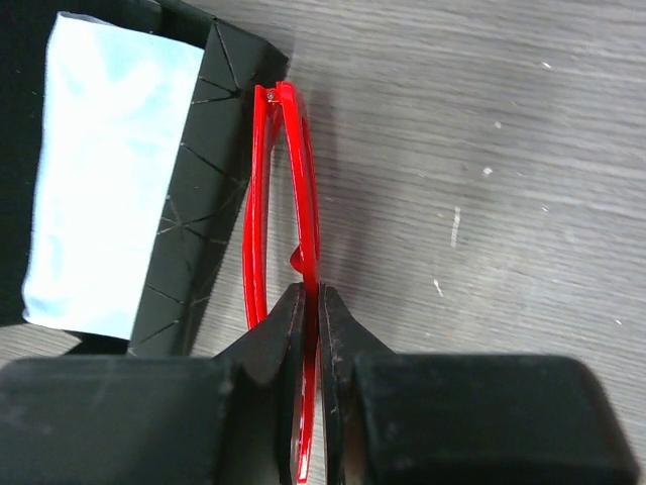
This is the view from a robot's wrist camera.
Camera-to-spot at (x=98, y=166) range? I need it in metres.
Answer: About 0.165m
Which one's nearer, the spot at (x=76, y=276) or the spot at (x=510, y=193)?
Answer: The spot at (x=510, y=193)
Quick one: depth of the spot at (x=572, y=324)? I need it in metres.
Answer: About 0.162m
Estimate the camera's range to the spot at (x=62, y=81). I need it in metres.
Answer: About 0.155m
How far is the spot at (x=283, y=167) from where the picture was taken? I need it in metres.
Answer: About 0.169m
the depth at the spot at (x=638, y=241)? I need it in metres.
Answer: About 0.150m
